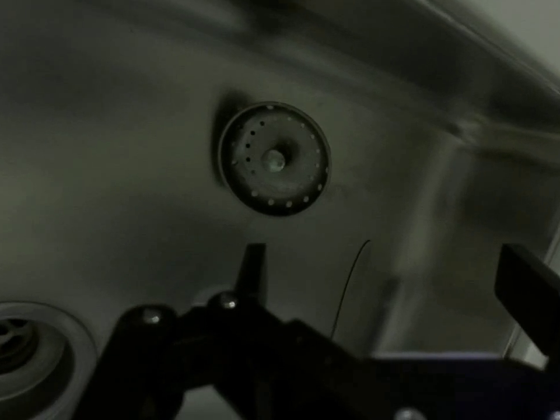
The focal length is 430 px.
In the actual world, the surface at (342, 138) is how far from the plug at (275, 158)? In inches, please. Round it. Best guess: 3 inches.
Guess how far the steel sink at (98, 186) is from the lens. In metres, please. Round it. That's 0.28 metres.
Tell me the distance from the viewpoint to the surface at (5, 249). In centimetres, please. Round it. Around 26 centimetres.
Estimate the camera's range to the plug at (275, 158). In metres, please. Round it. 0.30 metres, roughly.
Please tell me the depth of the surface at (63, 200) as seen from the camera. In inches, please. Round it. That's 11 inches.
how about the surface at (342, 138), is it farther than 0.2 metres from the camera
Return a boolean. true
